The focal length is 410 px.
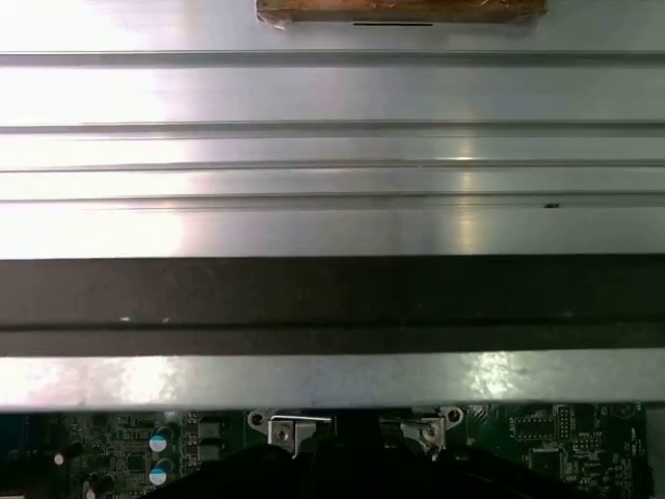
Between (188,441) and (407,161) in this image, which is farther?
(407,161)

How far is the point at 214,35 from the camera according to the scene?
224 millimetres

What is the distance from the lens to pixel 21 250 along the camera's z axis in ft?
0.74

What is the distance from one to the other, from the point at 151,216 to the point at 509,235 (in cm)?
20.4

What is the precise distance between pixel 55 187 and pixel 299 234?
13.8 cm

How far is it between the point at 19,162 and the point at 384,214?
8.06 inches

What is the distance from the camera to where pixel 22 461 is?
18.7 cm

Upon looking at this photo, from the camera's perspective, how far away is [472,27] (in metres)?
0.23

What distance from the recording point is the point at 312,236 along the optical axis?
0.765ft

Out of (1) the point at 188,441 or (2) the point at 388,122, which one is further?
(2) the point at 388,122

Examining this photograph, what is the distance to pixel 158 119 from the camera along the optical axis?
0.738 feet

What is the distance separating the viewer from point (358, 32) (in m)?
0.23

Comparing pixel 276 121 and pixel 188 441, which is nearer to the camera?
pixel 188 441

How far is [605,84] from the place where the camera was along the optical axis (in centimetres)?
23.2

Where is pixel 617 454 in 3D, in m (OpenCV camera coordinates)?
(0.141, 0.098, 0.199)

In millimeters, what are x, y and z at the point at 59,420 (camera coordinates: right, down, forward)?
(-129, 79, 194)

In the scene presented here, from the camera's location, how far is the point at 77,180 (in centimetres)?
22.7

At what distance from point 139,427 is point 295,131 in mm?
170

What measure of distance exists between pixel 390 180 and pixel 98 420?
192 mm

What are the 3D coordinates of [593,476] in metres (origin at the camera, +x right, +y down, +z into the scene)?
(0.128, 0.109, 0.199)

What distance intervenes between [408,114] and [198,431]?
0.639 ft
